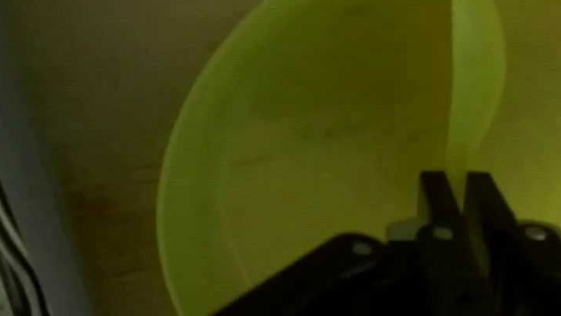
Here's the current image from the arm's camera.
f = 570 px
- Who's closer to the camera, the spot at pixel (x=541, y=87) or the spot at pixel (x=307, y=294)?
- The spot at pixel (x=307, y=294)
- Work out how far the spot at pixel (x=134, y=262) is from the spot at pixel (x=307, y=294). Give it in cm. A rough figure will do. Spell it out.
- Ten centimetres
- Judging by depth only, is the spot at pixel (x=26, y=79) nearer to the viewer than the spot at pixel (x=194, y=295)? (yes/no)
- Yes
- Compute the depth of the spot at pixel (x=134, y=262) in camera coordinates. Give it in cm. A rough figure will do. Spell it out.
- Nineteen centimetres
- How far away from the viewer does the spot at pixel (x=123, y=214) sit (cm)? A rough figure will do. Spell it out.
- Nineteen centimetres
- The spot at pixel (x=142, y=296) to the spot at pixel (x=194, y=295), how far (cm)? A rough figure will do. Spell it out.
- Two centimetres
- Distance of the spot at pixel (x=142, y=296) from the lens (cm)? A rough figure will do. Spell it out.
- Twenty centimetres
